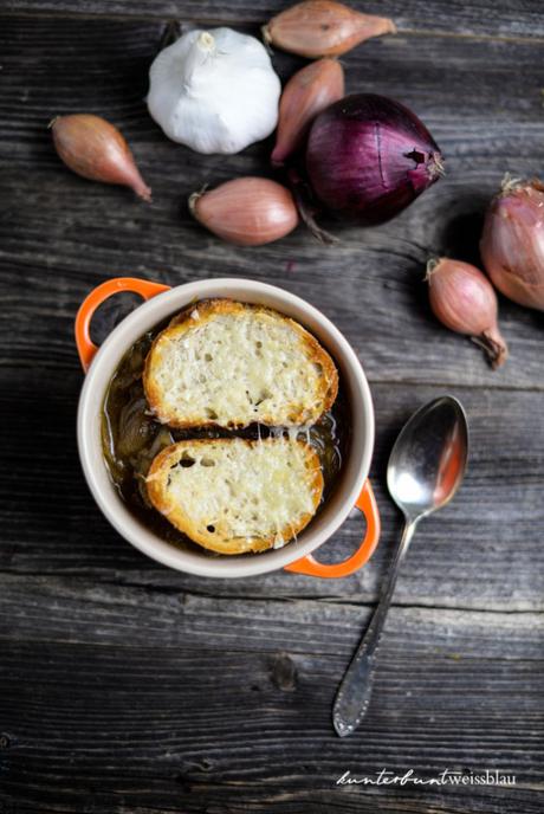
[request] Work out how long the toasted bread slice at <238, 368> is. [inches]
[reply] 3.7 inches
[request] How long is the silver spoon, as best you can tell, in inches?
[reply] 7.5 inches
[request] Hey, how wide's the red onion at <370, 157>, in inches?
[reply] 2.7 inches
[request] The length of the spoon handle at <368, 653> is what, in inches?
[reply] 4.8 inches
